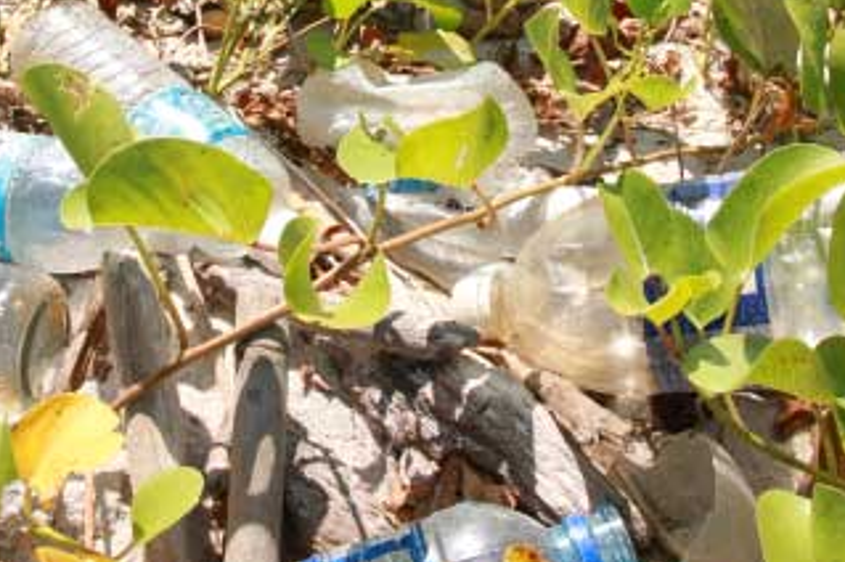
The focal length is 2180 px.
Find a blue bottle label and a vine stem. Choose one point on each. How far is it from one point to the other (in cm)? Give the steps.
Blue bottle label: pixel (745, 303), depth ≈ 80.4 cm
Vine stem: pixel (358, 258), depth ≈ 74.6 cm
Difference across the image ≈ 14.5 cm
Depth difference = 80.4 - 74.6 = 5.8 cm
Straight-line distance = √(difference across the image² + depth difference²) = √(14.5² + 5.8²) = 15.6 cm
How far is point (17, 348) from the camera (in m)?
0.83
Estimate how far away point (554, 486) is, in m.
0.78
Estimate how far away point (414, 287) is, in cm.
89.8
